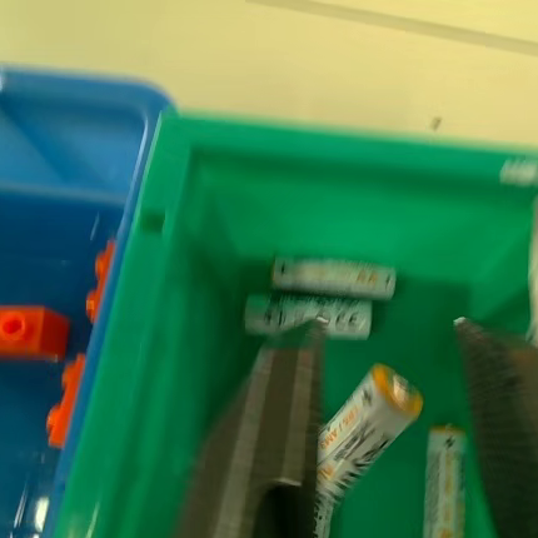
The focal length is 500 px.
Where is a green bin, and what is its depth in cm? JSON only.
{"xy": [240, 194], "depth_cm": 15.8}
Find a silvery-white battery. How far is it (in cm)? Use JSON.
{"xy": [340, 278], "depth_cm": 20.1}
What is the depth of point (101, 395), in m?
0.12
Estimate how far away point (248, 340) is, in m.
0.20
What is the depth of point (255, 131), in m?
0.14
